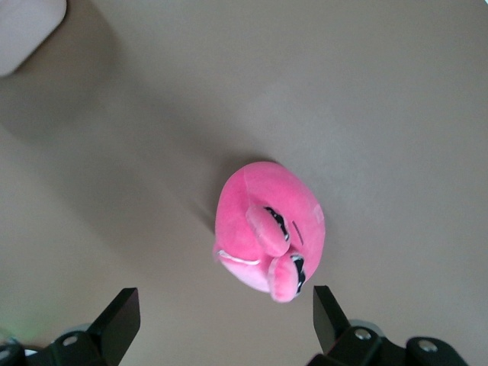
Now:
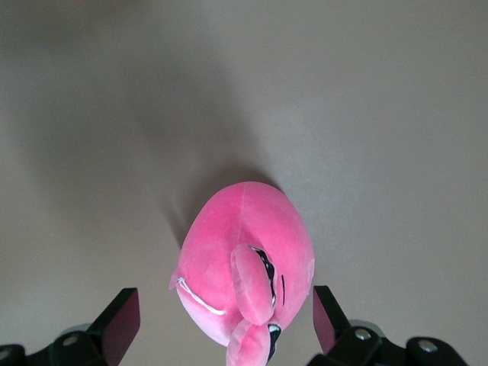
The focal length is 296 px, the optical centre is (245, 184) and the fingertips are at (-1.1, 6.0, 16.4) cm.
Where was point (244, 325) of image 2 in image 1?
[273, 262]
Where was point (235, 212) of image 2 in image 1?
[243, 188]
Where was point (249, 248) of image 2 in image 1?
[257, 206]
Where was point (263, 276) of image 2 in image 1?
[271, 220]
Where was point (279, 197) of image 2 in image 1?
[273, 167]
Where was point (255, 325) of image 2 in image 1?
[280, 258]
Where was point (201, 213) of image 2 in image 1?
[220, 200]
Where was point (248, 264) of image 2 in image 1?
[257, 215]
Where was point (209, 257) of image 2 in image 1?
[234, 227]
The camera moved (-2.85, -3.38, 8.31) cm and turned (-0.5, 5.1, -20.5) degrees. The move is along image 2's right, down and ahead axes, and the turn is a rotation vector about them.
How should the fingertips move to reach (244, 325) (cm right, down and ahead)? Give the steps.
Match in image 1: (273, 262)
Lens distortion: small
With the camera's turn undone = (273, 262) rotated by (0.5, -5.1, 20.5) degrees = (219, 259)
Parallax in y = 259 − 325 = -66 px
Pixels from centre = 259 − 184 = 75 px
Depth = (focal length × move down − pixels from centre × move ahead) / parallax = (296 × (-3.38) − 75 × 8.31) / (-66) = (-1000.48 − 623.25) / (-66) = -1623.73 / (-66) = 24.6 cm
Right of the camera = (x − centre x) × depth / focal length = (244 − 245) × 24.6 / 296 = -0.1 cm
Down from the camera = (y − centre y) × depth / focal length = (325 − 184) × 24.6 / 296 = 11.7 cm
From the fingertips = (right, down, depth) − fingertips = (-0.1, 11.7, 24.6) − (-1.1, 6.0, 16.4) = (1.0, 5.7, 8.2) cm
Is that point where the fingertips would close? no
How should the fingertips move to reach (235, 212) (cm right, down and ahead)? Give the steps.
Match in image 1: (243, 188)
Lens distortion: small
With the camera's turn undone = (243, 188) rotated by (0.5, -5.1, 20.5) degrees = (216, 180)
Parallax in y = 180 − 212 = -32 px
Pixels from centre = 180 − 184 = -4 px
Depth = (focal length × move down − pixels from centre × move ahead) / parallax = (296 × (-3.38) − (-4) × 8.31) / (-32) = (-1000.48 − (-33.24)) / (-32) = -967.24 / (-32) = 30.2 cm
Right of the camera = (x − centre x) × depth / focal length = (235 − 245) × 30.2 / 296 = -1.0 cm
Down from the camera = (y − centre y) × depth / focal length = (212 − 184) × 30.2 / 296 = 2.9 cm
From the fingertips = (right, down, depth) − fingertips = (-1.0, 2.9, 30.2) − (-1.1, 6.0, 16.4) = (0.1, -3.1, 13.8) cm
Is that point where the fingertips would close? no
